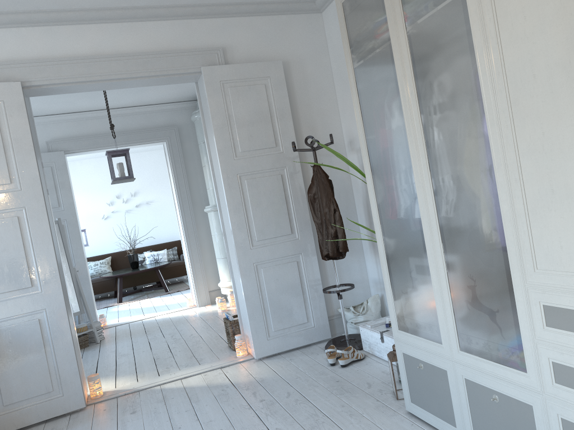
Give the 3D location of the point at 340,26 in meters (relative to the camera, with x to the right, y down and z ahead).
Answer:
(0.27, -1.00, 2.51)

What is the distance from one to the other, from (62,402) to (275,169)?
230 centimetres

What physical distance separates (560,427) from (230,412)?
1920mm

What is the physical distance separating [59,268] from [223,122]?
1628mm

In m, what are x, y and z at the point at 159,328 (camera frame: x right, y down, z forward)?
(-1.51, 1.24, 5.87)

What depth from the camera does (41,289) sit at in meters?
3.44

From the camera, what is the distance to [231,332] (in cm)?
435

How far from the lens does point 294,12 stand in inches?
164

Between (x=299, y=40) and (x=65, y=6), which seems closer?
(x=65, y=6)

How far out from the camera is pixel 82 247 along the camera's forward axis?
6334 millimetres

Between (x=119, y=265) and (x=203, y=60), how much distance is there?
7.07 m

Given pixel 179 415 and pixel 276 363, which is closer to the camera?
pixel 179 415

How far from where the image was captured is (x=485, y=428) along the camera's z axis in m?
2.02

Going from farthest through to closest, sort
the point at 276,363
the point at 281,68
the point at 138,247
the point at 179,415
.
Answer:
1. the point at 138,247
2. the point at 281,68
3. the point at 276,363
4. the point at 179,415

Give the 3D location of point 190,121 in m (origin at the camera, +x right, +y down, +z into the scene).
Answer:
(-1.34, -1.43, 6.91)

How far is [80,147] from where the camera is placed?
6.38 m

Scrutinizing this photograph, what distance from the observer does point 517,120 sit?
1.58 meters

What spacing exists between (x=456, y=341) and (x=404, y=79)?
44.3 inches

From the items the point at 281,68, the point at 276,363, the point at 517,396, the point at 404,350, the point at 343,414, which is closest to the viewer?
the point at 517,396

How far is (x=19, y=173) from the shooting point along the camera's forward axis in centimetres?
341

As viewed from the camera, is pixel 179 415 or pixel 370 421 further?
pixel 179 415

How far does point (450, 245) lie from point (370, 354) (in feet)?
4.34

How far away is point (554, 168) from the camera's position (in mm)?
1484
